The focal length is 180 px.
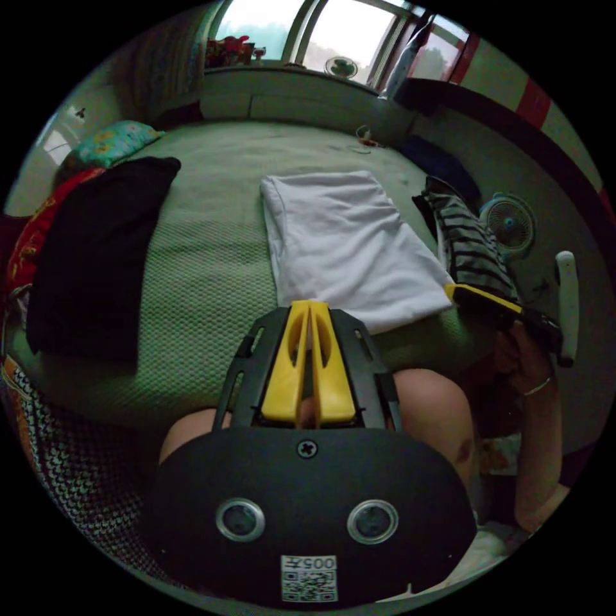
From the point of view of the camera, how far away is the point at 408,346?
28.2cm

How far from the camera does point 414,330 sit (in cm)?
29.4

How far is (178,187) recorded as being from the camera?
1.034 ft

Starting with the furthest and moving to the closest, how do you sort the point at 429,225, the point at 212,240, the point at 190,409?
the point at 429,225 > the point at 212,240 > the point at 190,409

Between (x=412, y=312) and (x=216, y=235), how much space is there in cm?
37.4

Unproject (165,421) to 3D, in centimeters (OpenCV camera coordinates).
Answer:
(-23.1, 17.1, 19.6)

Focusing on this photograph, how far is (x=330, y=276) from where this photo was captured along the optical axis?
0.283 meters

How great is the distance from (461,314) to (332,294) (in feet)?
1.063

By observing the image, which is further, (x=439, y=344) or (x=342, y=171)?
(x=342, y=171)

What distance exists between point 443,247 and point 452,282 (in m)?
0.140

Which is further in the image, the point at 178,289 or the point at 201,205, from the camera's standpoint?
the point at 201,205

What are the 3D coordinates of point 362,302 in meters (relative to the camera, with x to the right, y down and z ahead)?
(0.079, -0.016, 0.276)

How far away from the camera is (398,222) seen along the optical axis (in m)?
0.372

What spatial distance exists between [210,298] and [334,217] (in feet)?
0.914

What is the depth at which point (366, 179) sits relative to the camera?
0.398 metres

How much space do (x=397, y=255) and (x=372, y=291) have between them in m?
0.122

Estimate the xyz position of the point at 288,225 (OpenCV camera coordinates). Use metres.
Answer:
(-0.043, -0.160, 0.307)

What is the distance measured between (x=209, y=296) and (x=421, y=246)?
17.24 inches

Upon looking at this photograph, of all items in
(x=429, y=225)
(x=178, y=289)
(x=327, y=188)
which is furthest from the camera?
(x=429, y=225)

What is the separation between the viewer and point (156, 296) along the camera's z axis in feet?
0.744

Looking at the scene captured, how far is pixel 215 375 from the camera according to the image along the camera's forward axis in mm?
212

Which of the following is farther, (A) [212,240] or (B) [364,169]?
(B) [364,169]

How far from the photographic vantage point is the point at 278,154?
0.492m
